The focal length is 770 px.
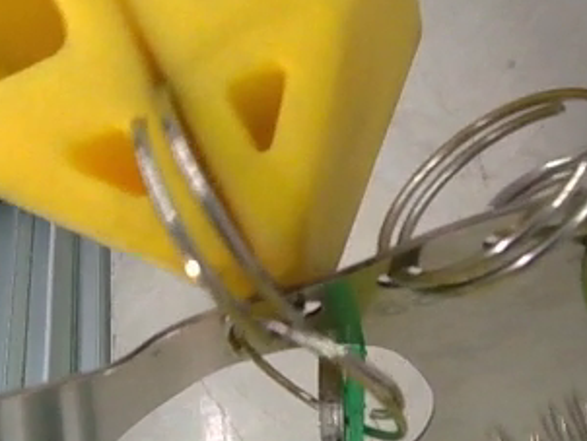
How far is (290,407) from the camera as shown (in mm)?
251

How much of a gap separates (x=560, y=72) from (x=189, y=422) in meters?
0.188

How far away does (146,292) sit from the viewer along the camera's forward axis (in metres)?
0.296

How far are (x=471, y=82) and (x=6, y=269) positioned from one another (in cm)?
20.7

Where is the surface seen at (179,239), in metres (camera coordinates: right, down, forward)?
(-0.009, 0.002, 0.060)

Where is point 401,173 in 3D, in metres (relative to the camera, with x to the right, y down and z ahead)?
(0.041, -0.018, 0.287)

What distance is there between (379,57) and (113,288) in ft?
0.828

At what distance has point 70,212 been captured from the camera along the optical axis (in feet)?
0.204

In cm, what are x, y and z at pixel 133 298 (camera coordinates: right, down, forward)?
(-6.1, 3.0, 29.8)

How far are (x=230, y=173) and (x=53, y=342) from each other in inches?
10.18

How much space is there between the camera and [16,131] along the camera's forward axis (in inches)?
2.35

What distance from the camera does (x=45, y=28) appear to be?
0.064 metres

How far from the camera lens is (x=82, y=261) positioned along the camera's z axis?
0.317 metres

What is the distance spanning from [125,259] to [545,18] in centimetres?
19.5

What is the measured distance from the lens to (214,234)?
0.062 m

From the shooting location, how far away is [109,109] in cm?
5.9

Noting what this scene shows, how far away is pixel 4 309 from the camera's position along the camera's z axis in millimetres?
317
